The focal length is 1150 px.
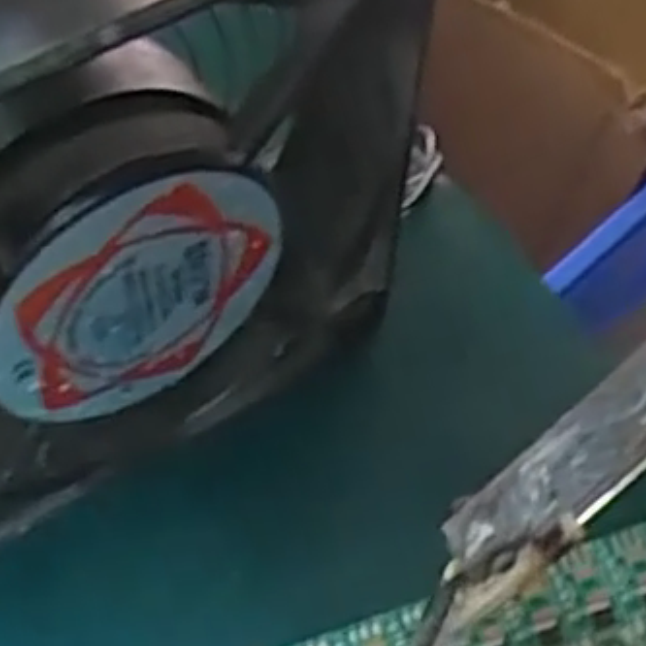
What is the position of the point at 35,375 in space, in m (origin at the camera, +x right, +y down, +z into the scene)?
(-0.051, 0.009, 0.204)

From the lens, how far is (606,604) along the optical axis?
24.1 cm

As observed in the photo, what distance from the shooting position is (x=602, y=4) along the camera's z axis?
133.5 cm

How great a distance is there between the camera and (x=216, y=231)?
8.08 inches

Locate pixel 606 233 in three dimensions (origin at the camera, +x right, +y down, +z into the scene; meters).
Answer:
(0.212, -0.065, 0.895)

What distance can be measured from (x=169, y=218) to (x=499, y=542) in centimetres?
7.9

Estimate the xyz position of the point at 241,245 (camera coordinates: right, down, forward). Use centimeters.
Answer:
(-1.5, -1.4, 21.3)

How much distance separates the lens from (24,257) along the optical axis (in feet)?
0.592

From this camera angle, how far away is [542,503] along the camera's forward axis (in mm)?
199

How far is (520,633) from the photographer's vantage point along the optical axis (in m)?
0.237

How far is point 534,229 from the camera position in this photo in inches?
39.11

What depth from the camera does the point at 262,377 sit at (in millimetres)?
262

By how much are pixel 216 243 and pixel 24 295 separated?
1.51 inches

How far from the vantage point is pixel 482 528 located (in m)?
0.200

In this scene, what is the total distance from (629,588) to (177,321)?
0.365ft
